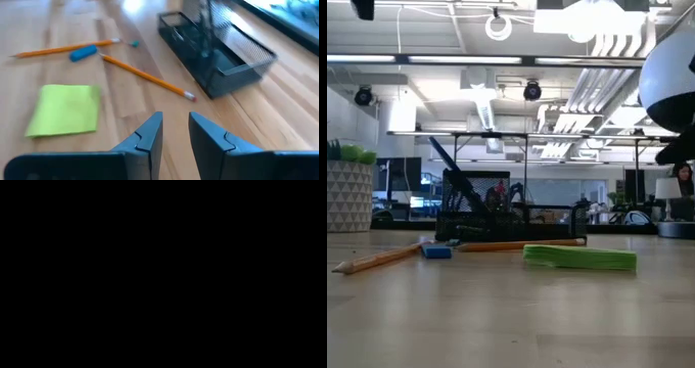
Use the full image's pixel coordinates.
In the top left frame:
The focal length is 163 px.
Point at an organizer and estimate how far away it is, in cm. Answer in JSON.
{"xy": [219, 55], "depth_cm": 30.4}
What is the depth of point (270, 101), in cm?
24.4
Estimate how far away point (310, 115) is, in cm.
23.0
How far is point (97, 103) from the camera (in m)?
0.224
